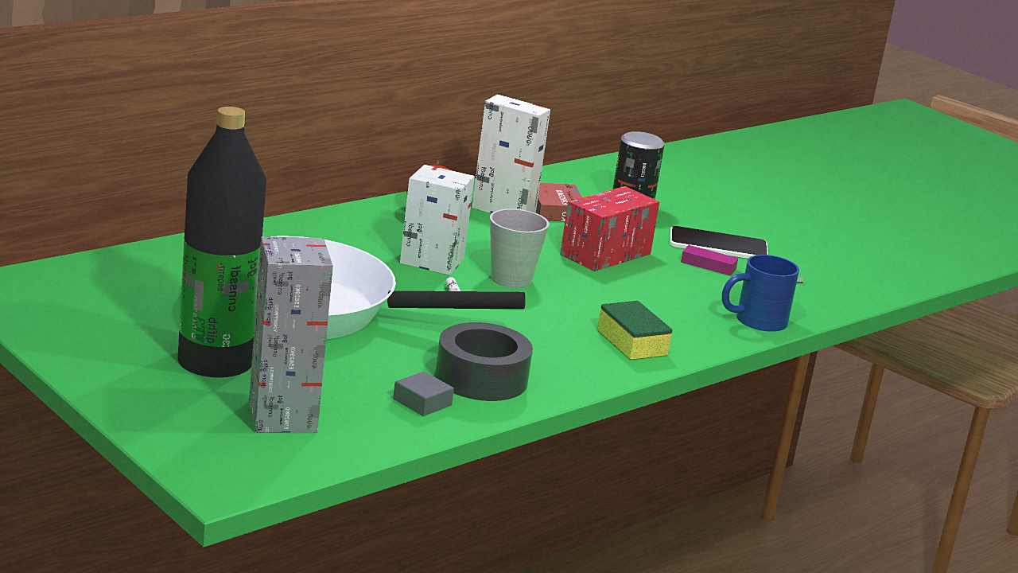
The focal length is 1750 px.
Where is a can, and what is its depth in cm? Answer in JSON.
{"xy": [639, 162], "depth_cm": 260.4}
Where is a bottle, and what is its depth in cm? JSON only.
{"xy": [221, 252], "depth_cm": 196.3}
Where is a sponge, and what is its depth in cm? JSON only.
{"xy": [635, 329], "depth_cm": 220.2}
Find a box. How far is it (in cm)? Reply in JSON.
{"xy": [609, 228], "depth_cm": 243.7}
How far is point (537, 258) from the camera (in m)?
2.359
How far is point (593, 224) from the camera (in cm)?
243.1
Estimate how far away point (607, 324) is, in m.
2.250
